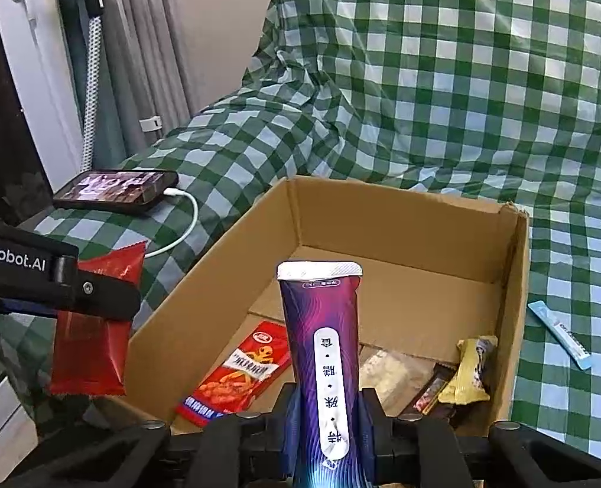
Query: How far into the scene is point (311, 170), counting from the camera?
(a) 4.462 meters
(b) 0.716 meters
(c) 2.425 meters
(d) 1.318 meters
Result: b
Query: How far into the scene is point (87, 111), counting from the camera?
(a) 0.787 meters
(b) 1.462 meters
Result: a
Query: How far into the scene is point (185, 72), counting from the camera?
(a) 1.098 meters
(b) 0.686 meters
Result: a
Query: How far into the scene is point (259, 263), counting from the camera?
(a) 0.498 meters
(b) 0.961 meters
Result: a
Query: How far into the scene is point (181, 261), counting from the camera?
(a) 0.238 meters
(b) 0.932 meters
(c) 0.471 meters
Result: c
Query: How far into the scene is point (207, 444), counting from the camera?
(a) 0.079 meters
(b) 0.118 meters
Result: a
